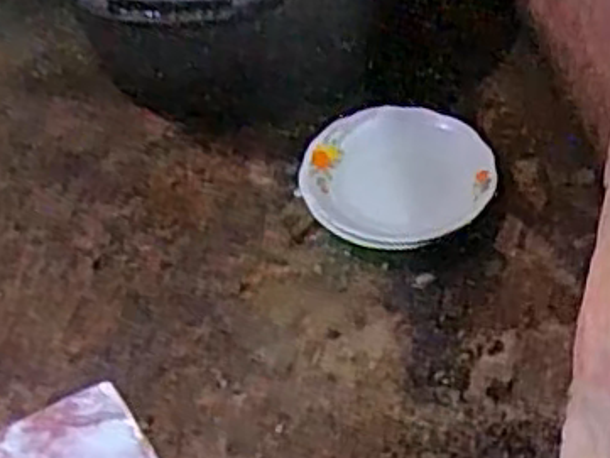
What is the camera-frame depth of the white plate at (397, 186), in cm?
111.5
